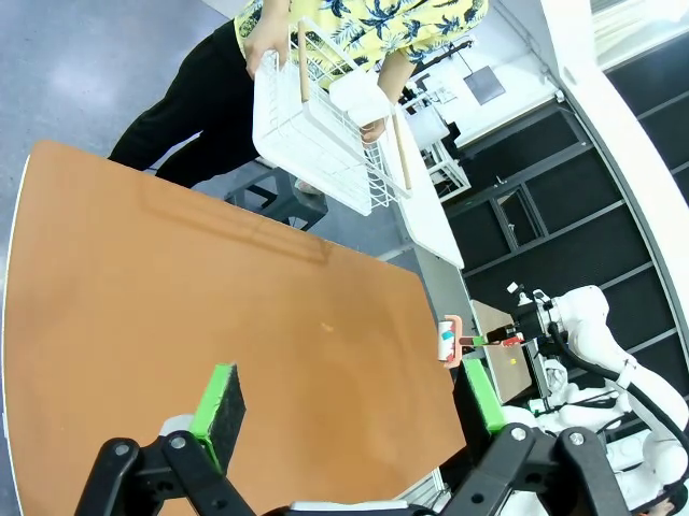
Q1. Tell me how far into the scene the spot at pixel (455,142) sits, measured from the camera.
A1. around 4.138 m

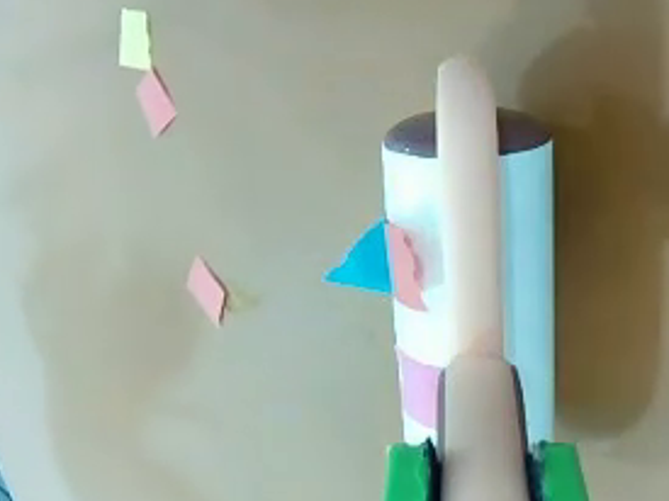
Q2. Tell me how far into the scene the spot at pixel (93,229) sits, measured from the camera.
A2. around 0.459 m

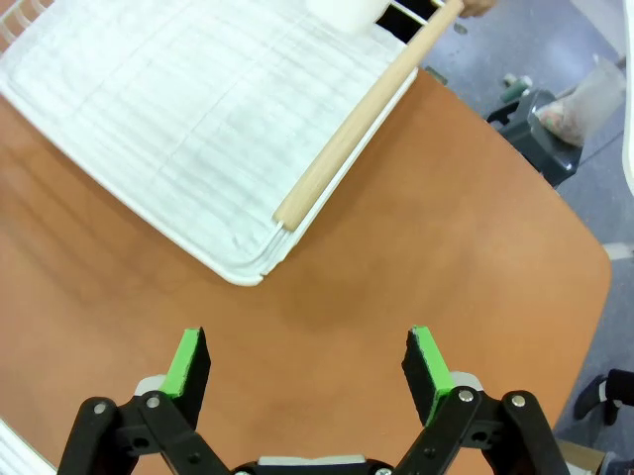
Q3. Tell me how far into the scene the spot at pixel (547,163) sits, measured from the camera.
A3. around 0.865 m

